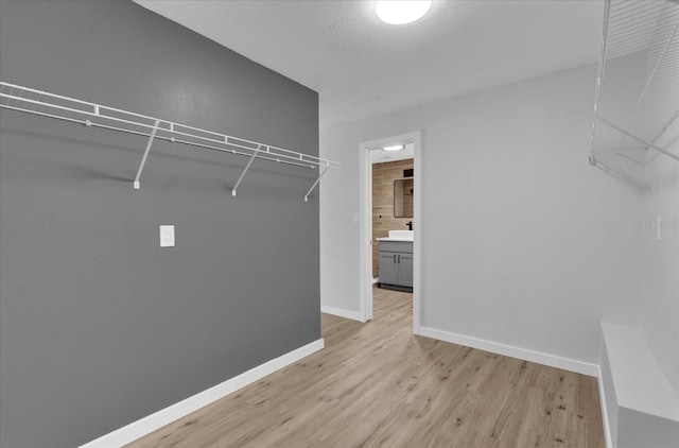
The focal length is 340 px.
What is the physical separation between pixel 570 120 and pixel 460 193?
3.25ft

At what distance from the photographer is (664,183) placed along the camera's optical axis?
5.80 ft

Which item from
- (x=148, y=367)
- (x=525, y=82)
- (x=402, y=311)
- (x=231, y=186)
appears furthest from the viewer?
(x=402, y=311)

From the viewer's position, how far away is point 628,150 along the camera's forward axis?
232cm

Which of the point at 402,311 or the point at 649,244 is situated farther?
the point at 402,311

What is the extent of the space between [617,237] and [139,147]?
3190mm

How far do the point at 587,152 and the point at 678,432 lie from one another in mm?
1904

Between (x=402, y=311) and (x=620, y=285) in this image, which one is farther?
(x=402, y=311)

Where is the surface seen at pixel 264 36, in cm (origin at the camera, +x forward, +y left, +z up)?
(214, 47, 118)

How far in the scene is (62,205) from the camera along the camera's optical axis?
1567 mm

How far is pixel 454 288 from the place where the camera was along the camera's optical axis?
3.22 metres

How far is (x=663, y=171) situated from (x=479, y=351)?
1922mm

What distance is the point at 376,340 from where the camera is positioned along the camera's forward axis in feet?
10.9

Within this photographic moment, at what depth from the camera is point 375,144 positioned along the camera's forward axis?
3.75m

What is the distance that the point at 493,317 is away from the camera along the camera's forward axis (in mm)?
3004

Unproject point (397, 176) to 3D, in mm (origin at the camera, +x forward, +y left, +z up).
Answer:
(6164, -1050, 857)

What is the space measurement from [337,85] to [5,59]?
2.08m

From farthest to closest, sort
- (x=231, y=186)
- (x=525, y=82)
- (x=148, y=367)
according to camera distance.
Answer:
1. (x=525, y=82)
2. (x=231, y=186)
3. (x=148, y=367)

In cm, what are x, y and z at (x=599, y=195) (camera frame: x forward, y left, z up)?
(251, -192, 21)

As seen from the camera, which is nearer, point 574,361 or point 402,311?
point 574,361

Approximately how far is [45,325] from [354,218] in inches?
114

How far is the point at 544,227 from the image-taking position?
2738 mm

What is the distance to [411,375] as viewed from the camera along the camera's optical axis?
2.57m
